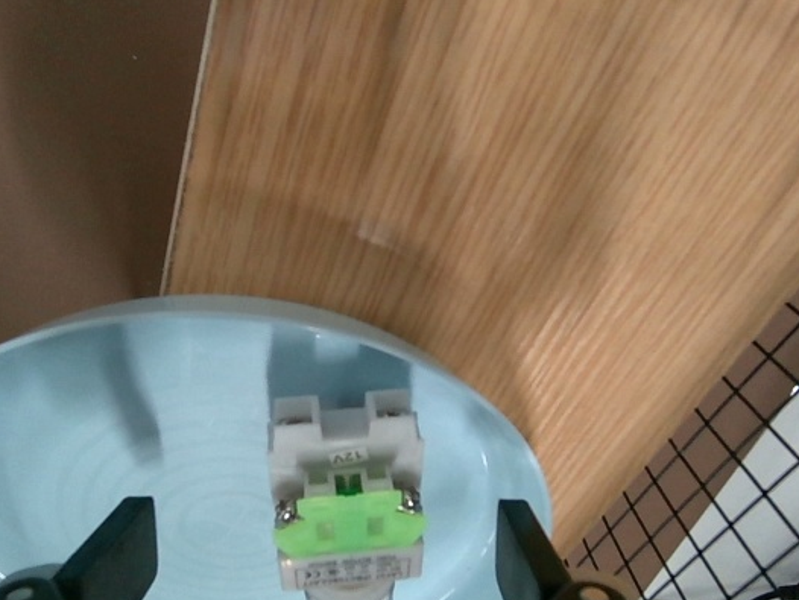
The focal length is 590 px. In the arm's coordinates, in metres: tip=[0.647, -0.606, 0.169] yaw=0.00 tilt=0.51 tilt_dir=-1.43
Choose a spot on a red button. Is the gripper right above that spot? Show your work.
Red button: at (344, 524)
Going straight down, the gripper lands at: (326, 532)
Offset right in the image: about 0.005 m
Offset up in the image: about 0.024 m
Image right, in the arm's axes = (cos(yaw), sin(yaw)) = (cos(0.00), sin(0.00)) = (1.000, 0.000)
Image up, in the arm's axes = (-sin(yaw), cos(yaw)) = (0.000, 1.000)
Move = offset right * image right + offset up * image up = 0.005 * (1.000, 0.000) + 0.024 * (0.000, 1.000) = (0.005, 0.024) m
Target = tip + move = (0.647, -0.606) + (0.005, 0.024) = (0.652, -0.582) m
Distance to move = sqrt(0.005^2 + 0.024^2) = 0.025 m
Lined up (within 0.02 m)? 0.025 >= 0.02, so no
